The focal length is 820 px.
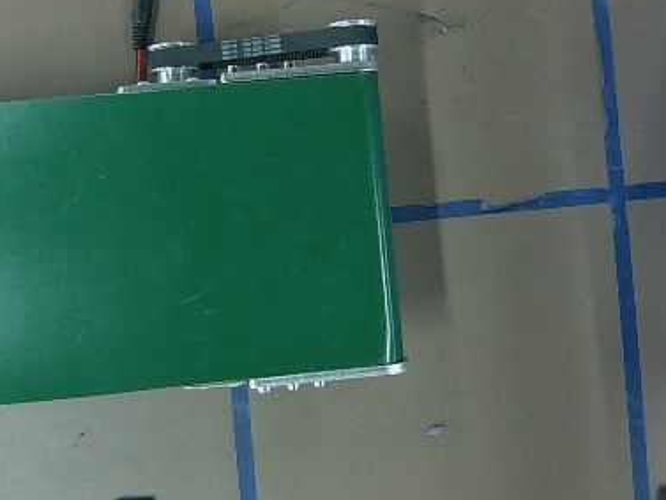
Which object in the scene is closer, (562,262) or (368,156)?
(368,156)

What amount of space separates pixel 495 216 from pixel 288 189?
141 mm

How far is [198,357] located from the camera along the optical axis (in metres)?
0.412

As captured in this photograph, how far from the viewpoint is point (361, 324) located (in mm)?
416

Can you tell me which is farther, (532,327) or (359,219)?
(532,327)

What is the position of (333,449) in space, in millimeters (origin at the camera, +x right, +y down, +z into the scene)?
(0, 117, 490)

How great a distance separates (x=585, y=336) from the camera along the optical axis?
0.494 m

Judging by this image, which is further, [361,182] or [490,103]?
[490,103]

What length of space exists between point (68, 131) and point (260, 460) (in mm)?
219

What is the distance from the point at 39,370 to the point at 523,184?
287mm

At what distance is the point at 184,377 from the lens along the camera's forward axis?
1.350ft

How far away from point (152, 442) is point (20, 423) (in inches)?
3.00

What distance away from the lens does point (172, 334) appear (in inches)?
16.17

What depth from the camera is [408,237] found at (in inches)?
19.05

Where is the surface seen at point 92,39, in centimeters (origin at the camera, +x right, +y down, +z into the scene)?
(-13.8, -12.1, 46.5)

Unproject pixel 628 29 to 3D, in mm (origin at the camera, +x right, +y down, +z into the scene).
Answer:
(178, -133, 483)

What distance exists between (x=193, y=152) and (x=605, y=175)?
0.248 metres

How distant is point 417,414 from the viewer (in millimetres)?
491

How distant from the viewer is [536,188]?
0.486 meters

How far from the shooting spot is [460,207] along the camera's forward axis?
484 mm

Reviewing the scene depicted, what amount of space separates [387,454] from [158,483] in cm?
13.5
